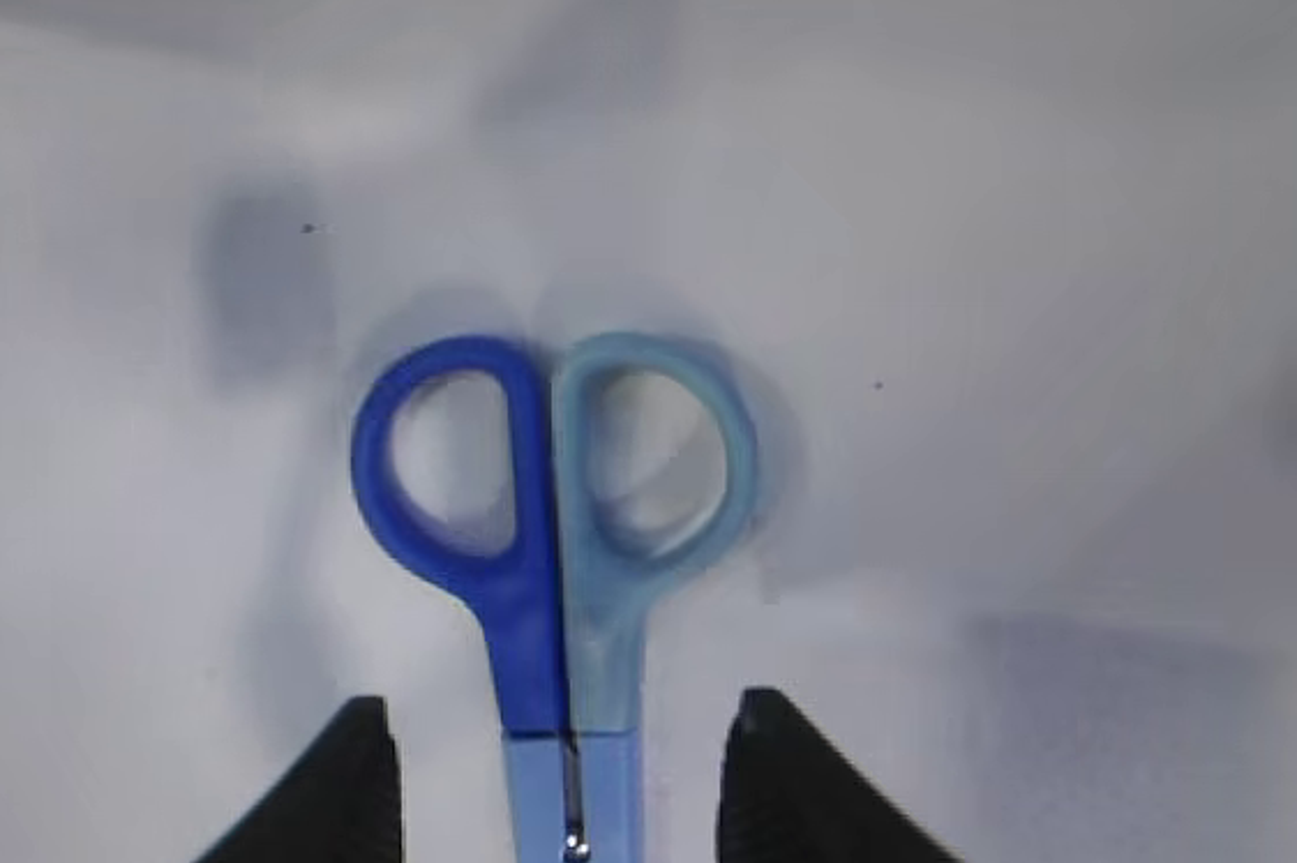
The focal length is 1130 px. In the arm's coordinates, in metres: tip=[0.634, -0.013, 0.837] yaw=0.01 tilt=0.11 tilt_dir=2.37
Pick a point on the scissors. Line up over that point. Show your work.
Scissors: at (552, 647)
Where the gripper would land: (566, 598)
Gap right in the image ≈ -0.002 m
Gap up in the image ≈ -0.007 m
Image right, in the arm's axes = (cos(yaw), sin(yaw)) = (cos(0.01), sin(0.01)) = (1.000, 0.010)
Image up, in the arm's axes = (-sin(yaw), cos(yaw)) = (-0.010, 1.000)
Move = gap right * image right + gap up * image up = -0.002 * (1.000, 0.010) + (-0.007) * (-0.010, 1.000) = (-0.002, -0.007) m
New position = tip + move = (0.634, -0.013) + (-0.002, -0.007) = (0.632, -0.020) m
Distance to move = sqrt((-0.002)^2 + (-0.007)^2) = 0.007 m
Lined up to begin with (within 0.02 m)? 0.007 < 0.02, so yes
